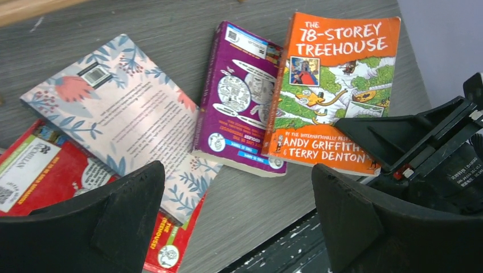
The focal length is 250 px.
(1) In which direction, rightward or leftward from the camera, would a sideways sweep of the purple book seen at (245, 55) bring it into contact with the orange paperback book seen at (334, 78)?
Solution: Rightward
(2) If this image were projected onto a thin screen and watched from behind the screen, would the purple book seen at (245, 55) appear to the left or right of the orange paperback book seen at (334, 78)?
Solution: Right
